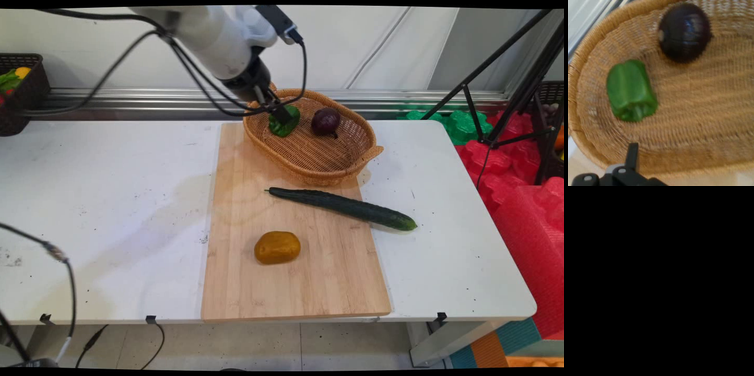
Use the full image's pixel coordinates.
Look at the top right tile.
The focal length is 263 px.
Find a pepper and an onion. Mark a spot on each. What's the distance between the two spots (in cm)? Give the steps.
Pepper: at (632, 91), depth: about 35.4 cm
Onion: at (684, 31), depth: about 35.0 cm
Difference across the image: about 10.5 cm
Depth difference = 35.4 - 35.0 = 0.4 cm
Total distance = sqrt(difference across the image^2 + depth difference^2) = sqrt(10.5^2 + 0.4^2) = 10.5 cm
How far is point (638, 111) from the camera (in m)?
0.378
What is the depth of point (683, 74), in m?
0.408
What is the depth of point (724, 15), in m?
0.401
